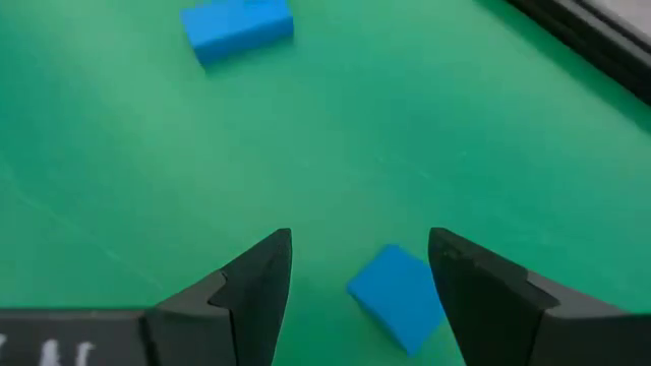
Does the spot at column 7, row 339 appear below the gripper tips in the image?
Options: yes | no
yes
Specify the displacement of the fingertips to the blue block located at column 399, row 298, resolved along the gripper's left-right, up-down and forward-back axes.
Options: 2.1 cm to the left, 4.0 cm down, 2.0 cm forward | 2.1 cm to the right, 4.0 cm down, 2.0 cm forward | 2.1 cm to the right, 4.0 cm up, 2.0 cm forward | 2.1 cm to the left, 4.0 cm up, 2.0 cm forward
2.1 cm to the right, 4.0 cm down, 2.0 cm forward
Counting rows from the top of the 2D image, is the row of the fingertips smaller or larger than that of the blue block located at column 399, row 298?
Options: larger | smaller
smaller
